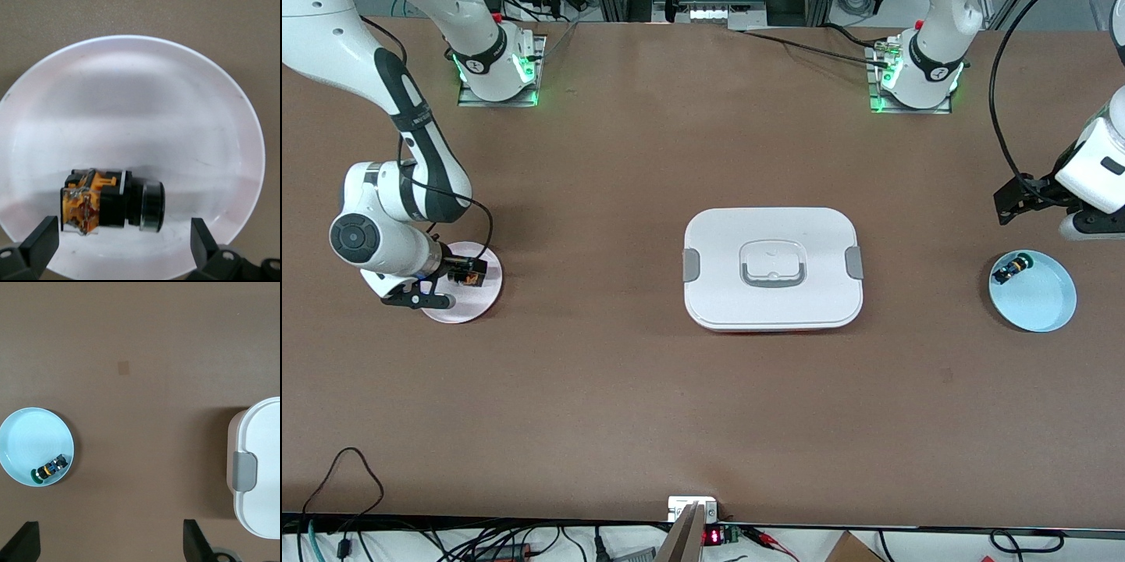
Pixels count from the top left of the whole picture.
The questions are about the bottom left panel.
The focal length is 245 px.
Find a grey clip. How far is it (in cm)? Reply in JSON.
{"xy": [244, 470], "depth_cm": 38.6}
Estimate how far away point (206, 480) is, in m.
0.55
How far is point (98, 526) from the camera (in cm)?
58.7
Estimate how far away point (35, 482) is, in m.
0.57
